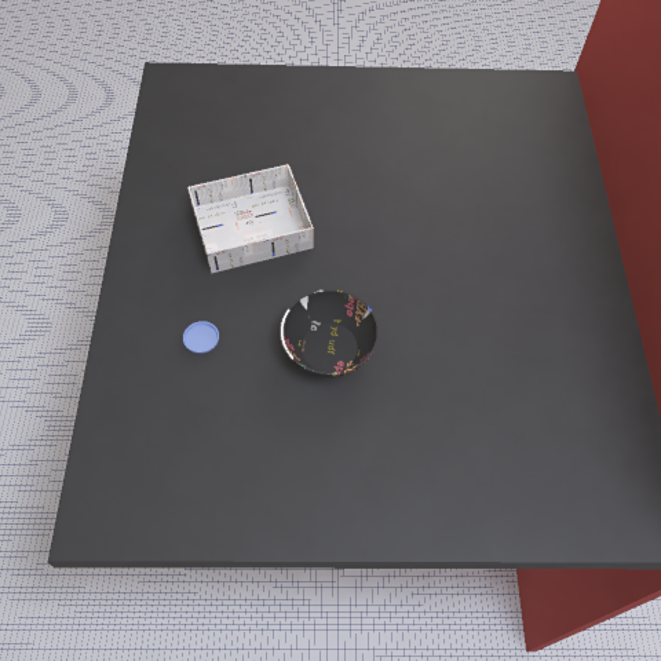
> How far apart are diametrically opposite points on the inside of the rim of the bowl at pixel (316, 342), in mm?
About 128 mm
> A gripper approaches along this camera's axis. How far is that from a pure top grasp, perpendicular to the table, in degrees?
About 30 deg
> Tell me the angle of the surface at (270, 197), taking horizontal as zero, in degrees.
About 2 deg
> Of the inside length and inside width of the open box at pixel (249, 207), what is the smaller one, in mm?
About 127 mm
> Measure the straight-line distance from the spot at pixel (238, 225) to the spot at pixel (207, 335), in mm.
About 201 mm
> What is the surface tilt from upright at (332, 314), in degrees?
About 36 deg
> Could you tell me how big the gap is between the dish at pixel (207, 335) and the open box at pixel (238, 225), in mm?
About 89 mm
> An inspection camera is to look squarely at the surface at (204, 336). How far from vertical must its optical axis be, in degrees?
About 0 deg
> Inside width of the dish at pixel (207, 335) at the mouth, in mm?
About 46 mm
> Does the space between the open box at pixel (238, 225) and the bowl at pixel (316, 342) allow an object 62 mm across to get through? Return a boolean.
True
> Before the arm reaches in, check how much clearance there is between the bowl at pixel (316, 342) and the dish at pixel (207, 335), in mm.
About 98 mm
